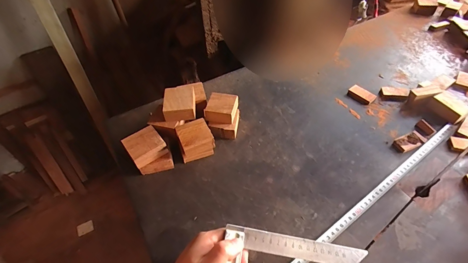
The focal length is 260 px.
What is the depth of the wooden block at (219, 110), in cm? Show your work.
Opposite edges: (204, 109), (237, 109)
Actual size ≈ 6.7 cm
Size in the image = 237 − 204 = 33 px
Depth = focal length × actual size / size in the image = 260 × 6.7 / 33 = 52.8 cm
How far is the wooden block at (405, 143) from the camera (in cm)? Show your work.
Opposite edges: (393, 148), (419, 138)
Actual size ≈ 5.3 cm
Size in the image = √((419 − 393)² + (148 − 138)²) = 28 px
Depth = focal length × actual size / size in the image = 260 × 5.3 / 28 = 49.2 cm
